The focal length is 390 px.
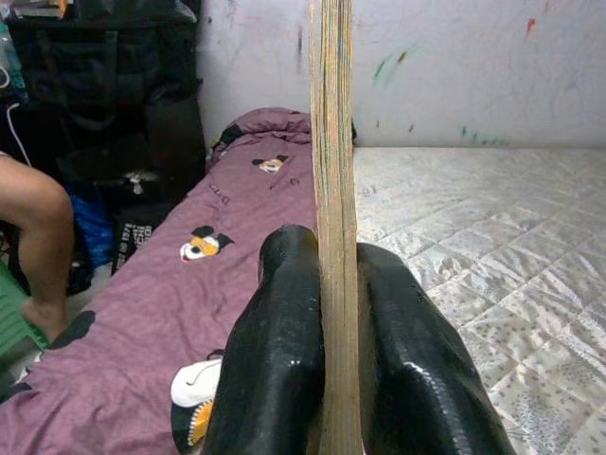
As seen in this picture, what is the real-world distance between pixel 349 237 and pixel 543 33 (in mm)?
1486

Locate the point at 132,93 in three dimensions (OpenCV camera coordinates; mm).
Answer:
(-475, -367, 1059)

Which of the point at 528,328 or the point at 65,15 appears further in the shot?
the point at 65,15

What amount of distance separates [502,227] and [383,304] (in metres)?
0.932

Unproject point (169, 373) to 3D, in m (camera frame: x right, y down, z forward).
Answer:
(-0.179, 0.195, 0.507)

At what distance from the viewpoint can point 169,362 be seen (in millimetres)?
560

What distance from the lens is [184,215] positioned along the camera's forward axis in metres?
0.987

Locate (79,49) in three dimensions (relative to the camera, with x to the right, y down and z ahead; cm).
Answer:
(-59.6, -46.7, 101.7)

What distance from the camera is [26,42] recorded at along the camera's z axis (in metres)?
1.037

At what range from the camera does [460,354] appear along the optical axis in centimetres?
6.1

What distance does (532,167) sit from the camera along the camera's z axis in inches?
47.28

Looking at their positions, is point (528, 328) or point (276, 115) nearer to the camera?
point (528, 328)

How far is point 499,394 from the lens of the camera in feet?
1.695

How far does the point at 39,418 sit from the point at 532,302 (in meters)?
0.725

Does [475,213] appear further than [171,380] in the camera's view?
Yes

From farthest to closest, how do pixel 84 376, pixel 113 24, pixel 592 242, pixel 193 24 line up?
pixel 193 24 > pixel 113 24 > pixel 592 242 > pixel 84 376

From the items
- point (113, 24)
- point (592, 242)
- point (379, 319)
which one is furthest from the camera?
point (113, 24)

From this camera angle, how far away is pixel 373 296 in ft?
0.229

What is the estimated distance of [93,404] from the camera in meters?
0.424

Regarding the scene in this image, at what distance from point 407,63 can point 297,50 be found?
38.1cm

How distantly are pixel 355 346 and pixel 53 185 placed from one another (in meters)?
1.014

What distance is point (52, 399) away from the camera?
0.416 m

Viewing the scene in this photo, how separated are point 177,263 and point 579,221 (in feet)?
3.029
